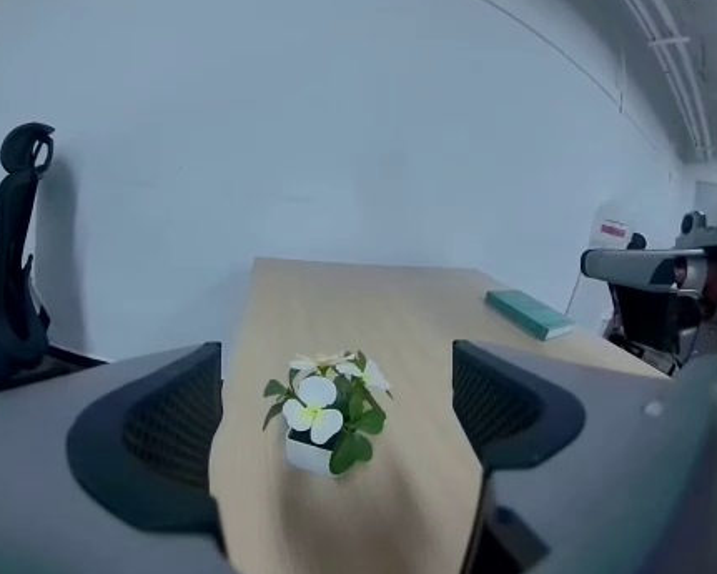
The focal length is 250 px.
In the comparison between the spot at (310, 263) and the spot at (346, 393), the closer to the camera is the spot at (346, 393).
From where the picture was taken, the potted plant at pixel (331, 410) is about 213 mm away.
Out of the spot at (303, 27) and the spot at (448, 12), closest to the camera is the spot at (303, 27).
The depth of the spot at (240, 363) is 381 mm.
The range from the camera to the spot at (499, 197) is 1071 mm.
The distance from the spot at (499, 197) to the potted plant at pixel (331, 410) is 1223 mm.
